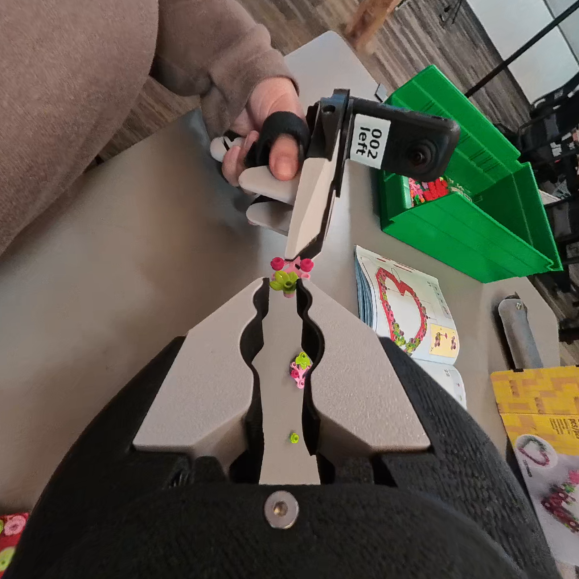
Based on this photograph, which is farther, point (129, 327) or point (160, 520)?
point (129, 327)

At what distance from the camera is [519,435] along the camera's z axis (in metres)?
0.399

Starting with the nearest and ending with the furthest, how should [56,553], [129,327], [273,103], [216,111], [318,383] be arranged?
[56,553] < [318,383] < [129,327] < [273,103] < [216,111]

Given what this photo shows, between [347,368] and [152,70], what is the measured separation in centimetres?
30.3

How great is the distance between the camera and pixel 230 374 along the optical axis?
0.263 feet

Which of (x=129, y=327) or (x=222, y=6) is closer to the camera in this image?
(x=129, y=327)

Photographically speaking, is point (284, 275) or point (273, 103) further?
point (273, 103)

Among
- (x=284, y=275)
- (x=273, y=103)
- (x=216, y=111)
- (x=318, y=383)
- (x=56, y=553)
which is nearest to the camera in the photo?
(x=56, y=553)

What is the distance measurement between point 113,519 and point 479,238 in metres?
0.454

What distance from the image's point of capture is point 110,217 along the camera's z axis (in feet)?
0.702

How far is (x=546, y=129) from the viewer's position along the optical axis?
2.828 m

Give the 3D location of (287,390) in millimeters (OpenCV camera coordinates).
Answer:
(-2, 89, 246)

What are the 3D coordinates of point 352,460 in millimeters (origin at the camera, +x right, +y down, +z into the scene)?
(13, 36, 59)

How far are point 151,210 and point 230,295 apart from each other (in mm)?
91

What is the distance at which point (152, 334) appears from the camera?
7.98 inches

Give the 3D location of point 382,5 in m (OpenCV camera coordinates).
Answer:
(0.657, -1.992, 2.225)

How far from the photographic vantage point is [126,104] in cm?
18.8

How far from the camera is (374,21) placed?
7.535ft

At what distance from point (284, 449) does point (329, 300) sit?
169 mm

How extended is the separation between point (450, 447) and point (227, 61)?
274 millimetres

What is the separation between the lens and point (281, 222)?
20.6cm

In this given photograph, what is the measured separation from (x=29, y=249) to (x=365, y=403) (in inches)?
8.57

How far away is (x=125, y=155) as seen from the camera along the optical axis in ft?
0.776
